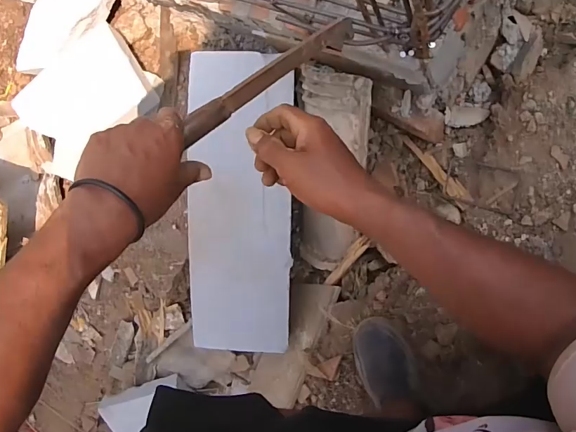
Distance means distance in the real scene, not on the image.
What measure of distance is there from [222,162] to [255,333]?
348 mm

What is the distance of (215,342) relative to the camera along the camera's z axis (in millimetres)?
882

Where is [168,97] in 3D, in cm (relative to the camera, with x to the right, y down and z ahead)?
(-25.9, -25.0, 88.1)

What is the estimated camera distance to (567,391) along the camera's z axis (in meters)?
0.24

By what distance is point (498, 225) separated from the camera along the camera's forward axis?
656 millimetres

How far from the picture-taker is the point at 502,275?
0.32 meters

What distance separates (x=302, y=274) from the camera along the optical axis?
3.250ft

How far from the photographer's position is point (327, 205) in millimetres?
381

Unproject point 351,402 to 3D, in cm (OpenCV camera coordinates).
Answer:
(11.5, 35.6, 75.8)

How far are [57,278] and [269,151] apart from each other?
0.22 m

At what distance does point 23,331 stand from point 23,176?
88.8 cm

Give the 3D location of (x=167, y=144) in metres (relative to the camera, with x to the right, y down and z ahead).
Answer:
(-0.098, -0.057, 0.340)

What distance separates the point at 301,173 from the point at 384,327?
41.9 cm

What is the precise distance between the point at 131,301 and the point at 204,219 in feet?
1.24

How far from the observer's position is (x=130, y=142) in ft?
1.08

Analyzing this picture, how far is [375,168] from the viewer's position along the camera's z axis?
88.4 cm

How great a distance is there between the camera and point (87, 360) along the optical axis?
42.86 inches
